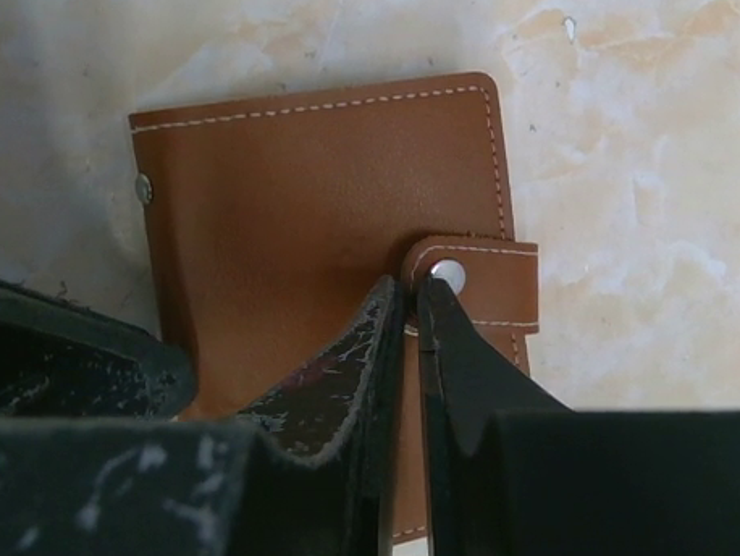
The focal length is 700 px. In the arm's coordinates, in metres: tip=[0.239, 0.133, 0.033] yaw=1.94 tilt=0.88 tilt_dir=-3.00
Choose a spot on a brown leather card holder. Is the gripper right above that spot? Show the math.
Brown leather card holder: at (319, 189)
Going straight down, the gripper lands at: (390, 275)
Error right in the picture ≈ -0.020 m
Error up in the picture ≈ 0.022 m
Picture right, in the arm's axes = (cos(yaw), sin(yaw)) = (cos(1.94), sin(1.94)) = (-0.361, 0.933)
Picture up, in the arm's axes = (-sin(yaw), cos(yaw)) = (-0.933, -0.361)
Move = error right × picture right + error up × picture up = -0.020 × (-0.361, 0.933) + 0.022 × (-0.933, -0.361) = (-0.013, -0.027) m
Goal = tip + move = (0.239, 0.133) + (-0.013, -0.027) = (0.226, 0.106) m
Distance to move = √((-0.013)² + (-0.027)²) = 0.030 m
Lined up (within 0.02 m)? 0.030 ≥ 0.02, so no
